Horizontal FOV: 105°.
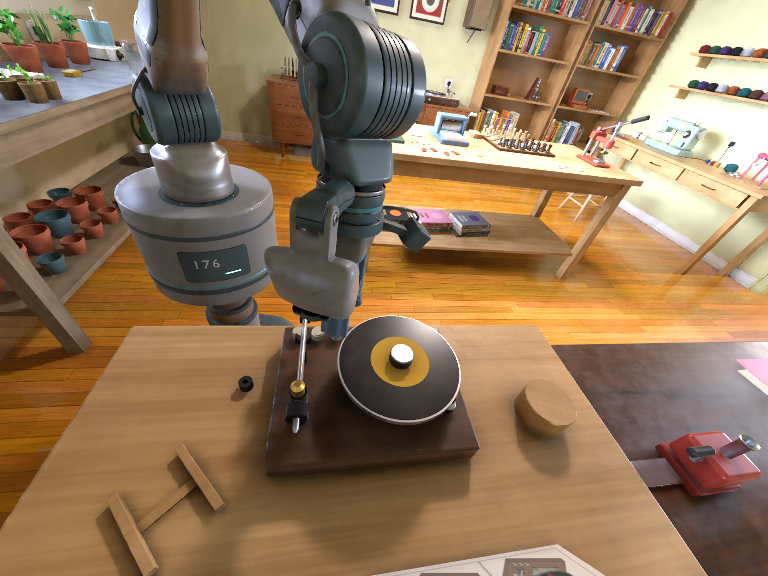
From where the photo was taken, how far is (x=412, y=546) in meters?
0.345

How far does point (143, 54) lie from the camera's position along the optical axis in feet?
1.605

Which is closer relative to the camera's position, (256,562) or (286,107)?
(256,562)

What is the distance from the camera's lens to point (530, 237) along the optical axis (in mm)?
2300

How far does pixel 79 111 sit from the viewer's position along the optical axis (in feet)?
4.112

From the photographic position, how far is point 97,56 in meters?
1.815

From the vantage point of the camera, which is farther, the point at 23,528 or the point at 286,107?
the point at 286,107

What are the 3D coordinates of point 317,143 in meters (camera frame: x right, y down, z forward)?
(-0.049, -0.107, 0.219)

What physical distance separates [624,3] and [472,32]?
154.4 centimetres

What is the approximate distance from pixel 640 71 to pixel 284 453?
519.0cm

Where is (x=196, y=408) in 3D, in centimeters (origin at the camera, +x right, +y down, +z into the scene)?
(-26.9, 17.3, 42.5)

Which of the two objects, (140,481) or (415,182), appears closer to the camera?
(140,481)

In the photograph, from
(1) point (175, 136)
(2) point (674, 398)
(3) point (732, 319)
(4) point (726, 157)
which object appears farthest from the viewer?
(4) point (726, 157)

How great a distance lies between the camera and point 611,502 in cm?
41.2

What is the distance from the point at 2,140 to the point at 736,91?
16.213 feet

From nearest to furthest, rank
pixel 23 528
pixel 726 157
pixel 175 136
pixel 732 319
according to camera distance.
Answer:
pixel 23 528
pixel 175 136
pixel 732 319
pixel 726 157

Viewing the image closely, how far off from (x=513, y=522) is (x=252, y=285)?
756 millimetres

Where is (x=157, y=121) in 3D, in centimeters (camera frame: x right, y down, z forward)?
(-42.5, -31.2, 55.5)

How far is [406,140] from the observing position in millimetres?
1704

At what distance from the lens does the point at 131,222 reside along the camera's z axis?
0.650 m

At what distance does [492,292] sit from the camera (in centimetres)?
206.2

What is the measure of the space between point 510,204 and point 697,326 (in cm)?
191.4

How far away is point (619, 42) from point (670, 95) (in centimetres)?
85.5
